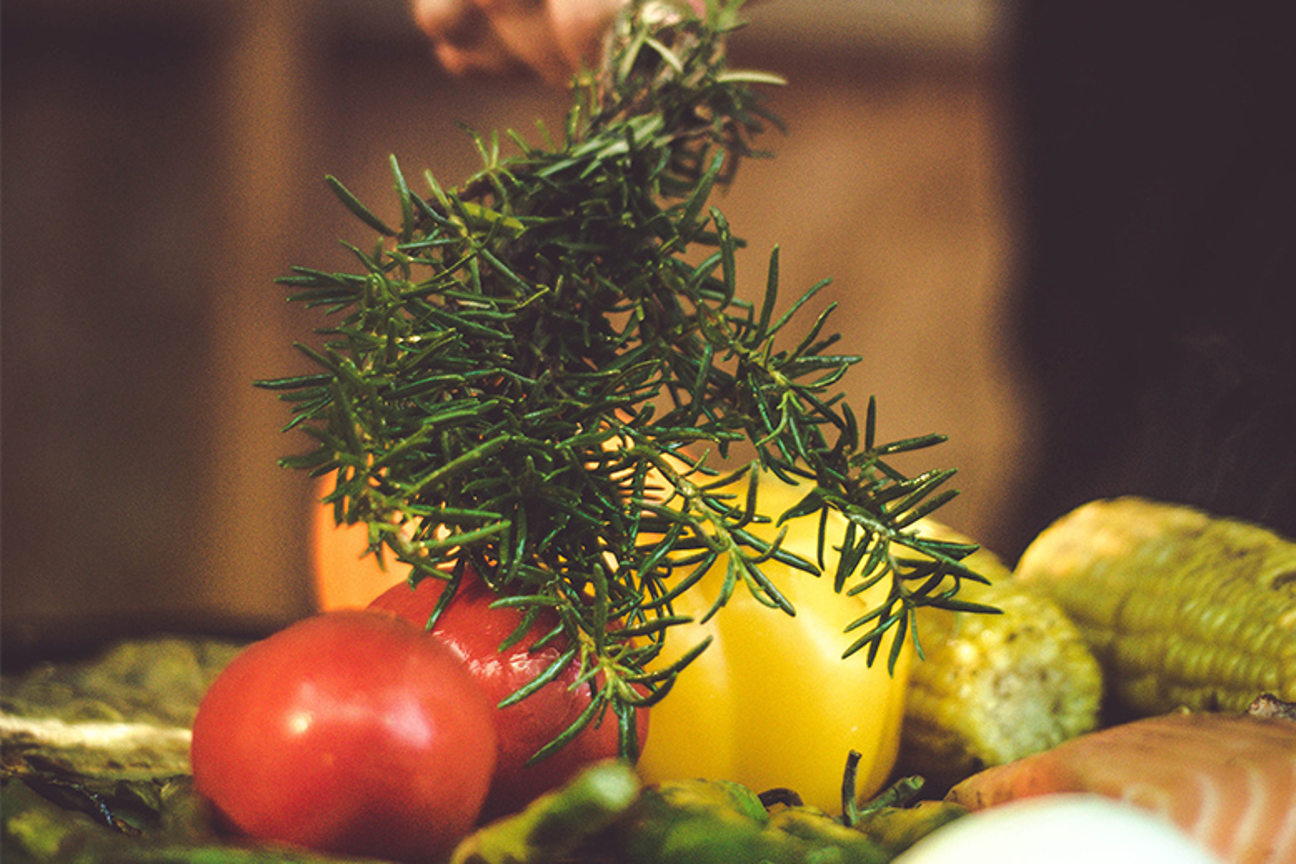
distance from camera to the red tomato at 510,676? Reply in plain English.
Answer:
About 342 millimetres from the camera.
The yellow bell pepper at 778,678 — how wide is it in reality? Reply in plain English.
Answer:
Somewhere near 89 millimetres.
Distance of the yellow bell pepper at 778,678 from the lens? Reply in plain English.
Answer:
The yellow bell pepper at 778,678 sits about 390 millimetres away.
